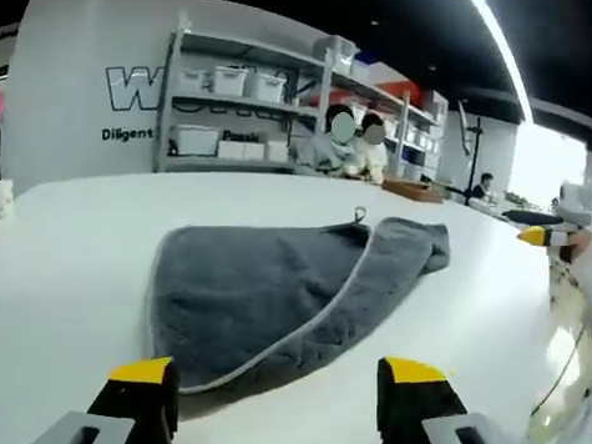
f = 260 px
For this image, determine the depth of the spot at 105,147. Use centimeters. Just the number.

197.9

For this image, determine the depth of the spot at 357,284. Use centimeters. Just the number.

28.5

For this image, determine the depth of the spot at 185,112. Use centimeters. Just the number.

236.5

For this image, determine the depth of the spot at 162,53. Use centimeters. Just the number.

199.5

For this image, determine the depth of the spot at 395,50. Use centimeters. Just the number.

336.3

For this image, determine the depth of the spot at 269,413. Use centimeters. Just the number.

13.9

